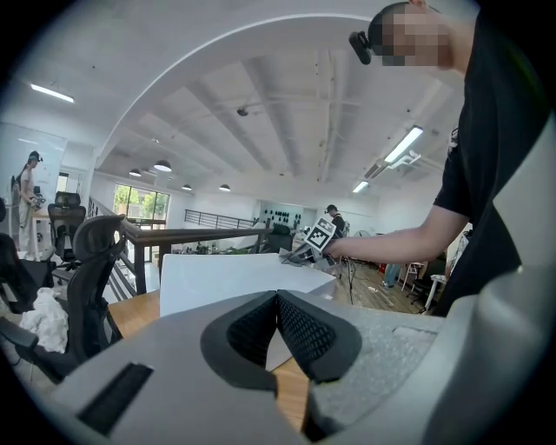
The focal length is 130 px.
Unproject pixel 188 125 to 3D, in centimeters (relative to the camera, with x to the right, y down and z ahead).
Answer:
(-250.4, -281.1, 280.7)

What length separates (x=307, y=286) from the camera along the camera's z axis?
0.315 metres

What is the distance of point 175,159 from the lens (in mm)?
4309

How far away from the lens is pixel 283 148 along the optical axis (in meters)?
3.647

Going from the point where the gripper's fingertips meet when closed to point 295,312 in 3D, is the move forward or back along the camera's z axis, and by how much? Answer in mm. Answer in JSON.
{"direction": "back", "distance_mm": 30}

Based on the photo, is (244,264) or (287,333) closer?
(287,333)

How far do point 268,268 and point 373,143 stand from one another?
3880 mm

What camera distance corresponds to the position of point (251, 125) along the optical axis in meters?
2.949

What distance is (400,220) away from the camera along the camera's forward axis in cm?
330.6

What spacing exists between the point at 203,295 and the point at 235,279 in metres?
0.096

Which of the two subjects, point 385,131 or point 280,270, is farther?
point 385,131

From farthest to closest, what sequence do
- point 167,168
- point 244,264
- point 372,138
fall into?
1. point 167,168
2. point 372,138
3. point 244,264

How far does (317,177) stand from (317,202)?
101.1 centimetres

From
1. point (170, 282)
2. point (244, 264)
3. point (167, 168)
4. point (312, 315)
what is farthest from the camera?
point (167, 168)

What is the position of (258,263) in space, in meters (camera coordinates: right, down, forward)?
(-0.063, 0.132, 0.431)

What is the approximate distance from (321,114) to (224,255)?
10.478ft

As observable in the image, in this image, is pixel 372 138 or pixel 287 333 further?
pixel 372 138

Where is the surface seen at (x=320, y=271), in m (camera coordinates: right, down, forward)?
(0.152, 0.168, 0.443)

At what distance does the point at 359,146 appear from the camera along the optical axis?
2.854m

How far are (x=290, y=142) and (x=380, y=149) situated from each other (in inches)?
97.44

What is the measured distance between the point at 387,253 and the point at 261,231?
5.385 feet

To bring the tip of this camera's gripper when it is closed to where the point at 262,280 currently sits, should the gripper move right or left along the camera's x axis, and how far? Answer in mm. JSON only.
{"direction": "left", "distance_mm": 44}

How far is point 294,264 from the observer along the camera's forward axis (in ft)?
1.560

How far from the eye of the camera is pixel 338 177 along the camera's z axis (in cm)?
484.9

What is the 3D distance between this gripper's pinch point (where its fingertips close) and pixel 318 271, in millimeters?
381

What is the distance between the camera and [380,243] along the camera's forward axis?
11.69 inches

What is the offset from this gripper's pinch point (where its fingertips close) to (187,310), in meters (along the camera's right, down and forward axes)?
(-0.137, 0.070, 0.037)
